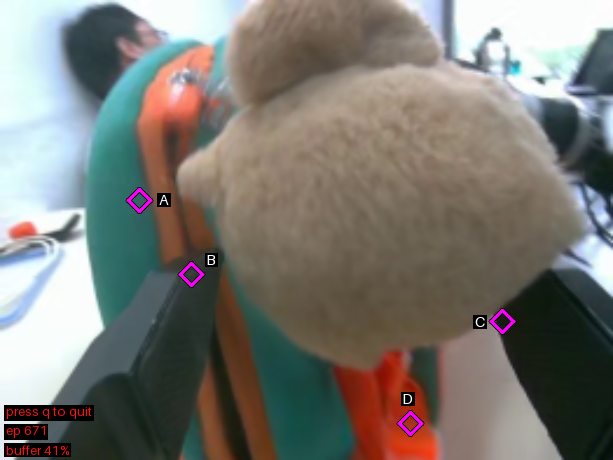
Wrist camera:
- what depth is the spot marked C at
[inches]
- 3.2 inches.
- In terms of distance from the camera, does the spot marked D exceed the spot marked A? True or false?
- True.
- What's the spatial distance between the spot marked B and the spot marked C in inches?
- 2.7 inches.
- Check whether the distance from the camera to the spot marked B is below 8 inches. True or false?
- True.
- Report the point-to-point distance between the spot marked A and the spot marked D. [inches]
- 7.1 inches.
